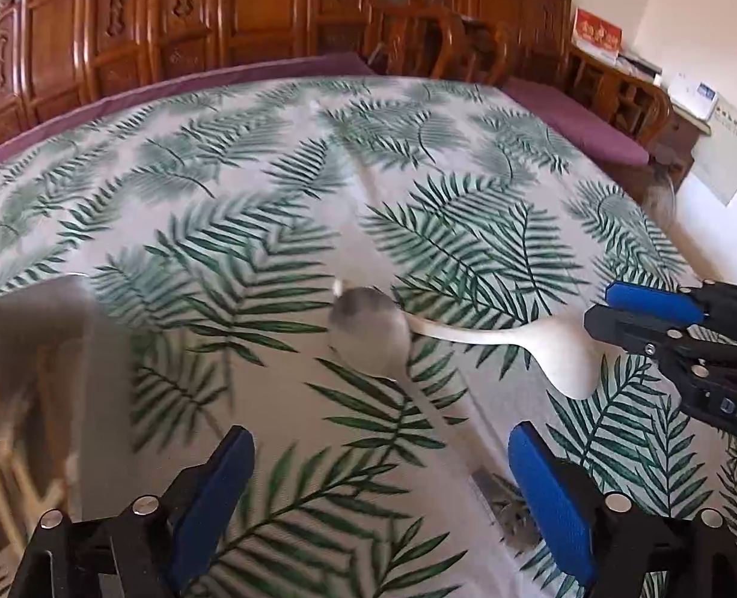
- distance camera to the spot at pixel (x=351, y=373) (cm): 18.9
- the spot at pixel (x=583, y=427) depth from viewpoint (cm): 17.8
- direct distance the spot at pixel (x=691, y=297)–the spot at pixel (x=279, y=125) (cm): 40.2
- measured depth of the spot at pixel (x=207, y=210) (cm): 26.6
- camera depth of the spot at pixel (x=695, y=239) (cm): 117.1
- camera-nearest of the spot at pixel (x=279, y=125) and the spot at pixel (x=241, y=408): spot at pixel (x=241, y=408)
